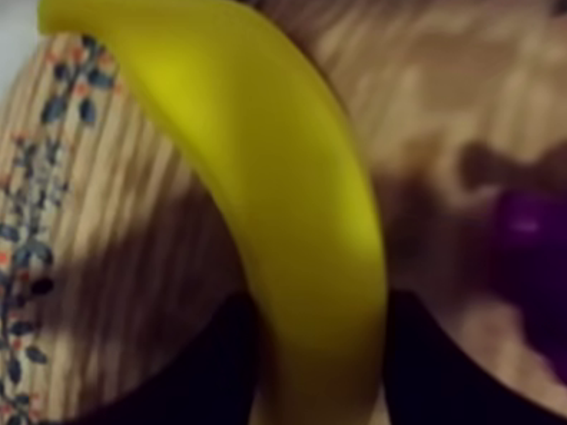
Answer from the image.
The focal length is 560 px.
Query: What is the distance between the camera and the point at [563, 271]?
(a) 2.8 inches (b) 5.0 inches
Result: (b)
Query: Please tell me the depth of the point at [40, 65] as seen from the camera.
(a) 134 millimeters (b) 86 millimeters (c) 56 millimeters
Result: (a)
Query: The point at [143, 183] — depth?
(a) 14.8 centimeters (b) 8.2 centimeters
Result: (a)
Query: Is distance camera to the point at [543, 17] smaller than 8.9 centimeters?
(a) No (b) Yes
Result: (a)
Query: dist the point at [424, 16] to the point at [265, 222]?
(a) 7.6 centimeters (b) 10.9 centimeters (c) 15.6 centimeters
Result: (a)
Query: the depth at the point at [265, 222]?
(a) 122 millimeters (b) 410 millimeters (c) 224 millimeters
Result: (a)
